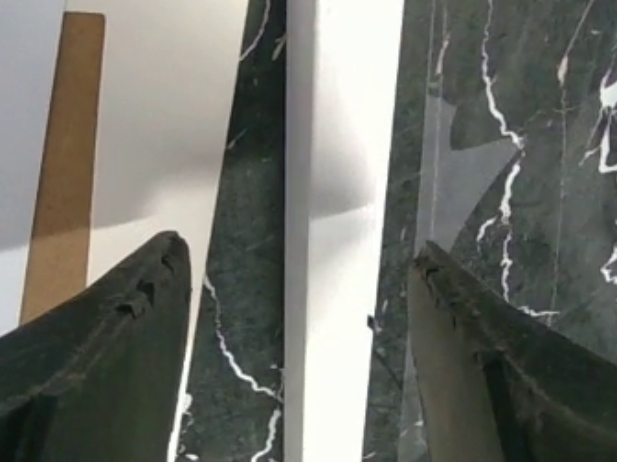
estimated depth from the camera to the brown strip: 157mm.
